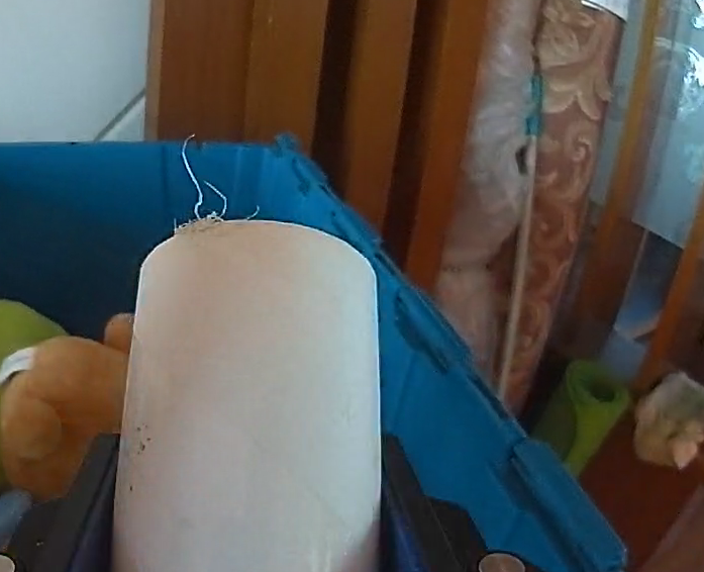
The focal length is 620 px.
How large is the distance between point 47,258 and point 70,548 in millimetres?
514

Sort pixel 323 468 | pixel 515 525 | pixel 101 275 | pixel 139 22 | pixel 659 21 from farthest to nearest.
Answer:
pixel 659 21
pixel 139 22
pixel 101 275
pixel 515 525
pixel 323 468

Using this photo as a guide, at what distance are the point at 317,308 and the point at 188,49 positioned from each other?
2.195 ft

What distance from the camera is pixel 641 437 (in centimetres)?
111.6

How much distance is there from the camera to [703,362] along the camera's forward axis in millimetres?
2423

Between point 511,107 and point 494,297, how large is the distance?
34.0 centimetres

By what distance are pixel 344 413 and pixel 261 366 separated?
1.6cm

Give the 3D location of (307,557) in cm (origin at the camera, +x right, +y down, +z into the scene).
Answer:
(-0.5, 3.9, 8.4)

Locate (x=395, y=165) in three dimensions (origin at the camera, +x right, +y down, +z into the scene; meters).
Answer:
(0.067, -0.179, 0.921)

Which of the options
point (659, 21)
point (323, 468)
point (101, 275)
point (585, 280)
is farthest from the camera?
point (585, 280)

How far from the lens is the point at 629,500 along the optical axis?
3.823ft

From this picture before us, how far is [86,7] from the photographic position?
0.679 m

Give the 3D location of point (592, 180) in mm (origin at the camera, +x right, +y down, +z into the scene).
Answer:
(454, -193, 1096)

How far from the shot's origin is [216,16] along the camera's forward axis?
67.8 centimetres

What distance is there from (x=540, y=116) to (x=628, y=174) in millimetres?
304

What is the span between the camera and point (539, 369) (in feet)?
4.211

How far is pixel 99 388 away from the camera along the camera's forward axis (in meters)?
0.260

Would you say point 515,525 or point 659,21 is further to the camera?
point 659,21

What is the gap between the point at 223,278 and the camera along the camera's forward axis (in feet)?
0.315

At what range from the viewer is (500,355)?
116.7 cm

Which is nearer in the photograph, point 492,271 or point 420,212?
point 420,212

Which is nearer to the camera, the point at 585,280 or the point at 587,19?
the point at 587,19

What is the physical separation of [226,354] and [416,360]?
201 mm
